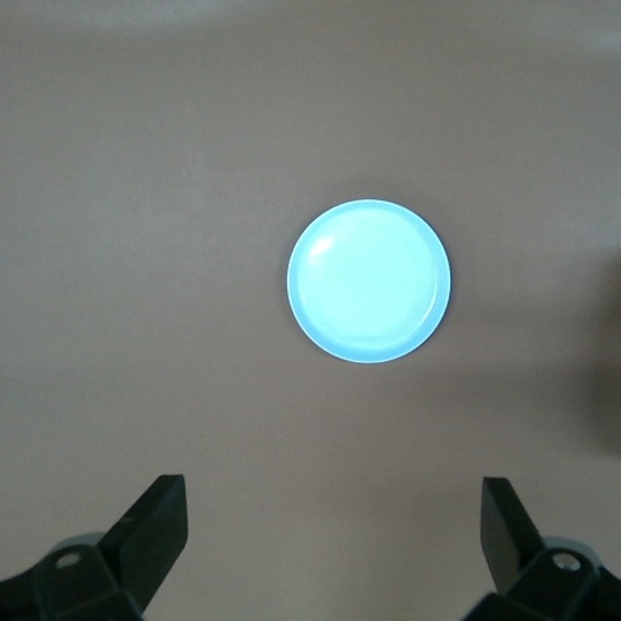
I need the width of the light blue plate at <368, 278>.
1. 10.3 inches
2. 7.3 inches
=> 2
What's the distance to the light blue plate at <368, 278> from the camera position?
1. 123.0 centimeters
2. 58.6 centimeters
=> 2
